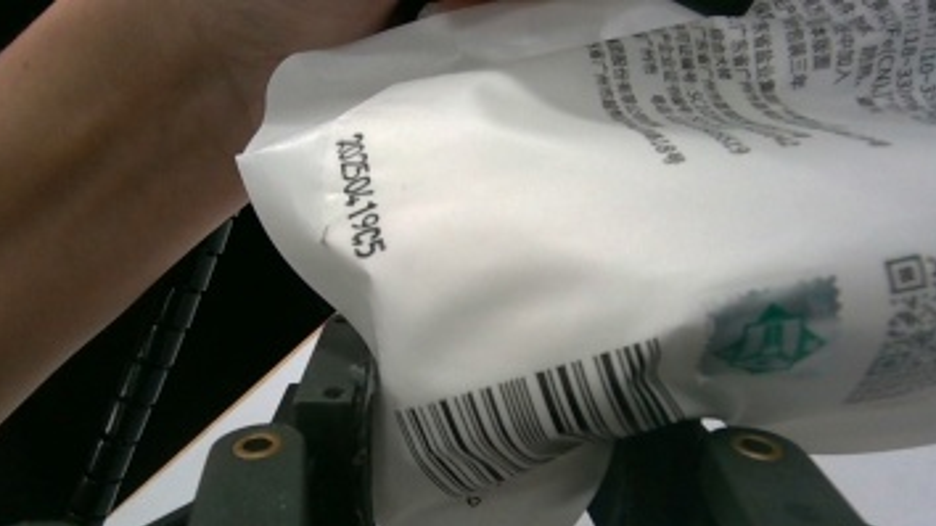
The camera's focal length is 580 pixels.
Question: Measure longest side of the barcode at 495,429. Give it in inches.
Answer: ~1.3 inches.

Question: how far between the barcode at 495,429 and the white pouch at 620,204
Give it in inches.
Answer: ~1.3 inches.

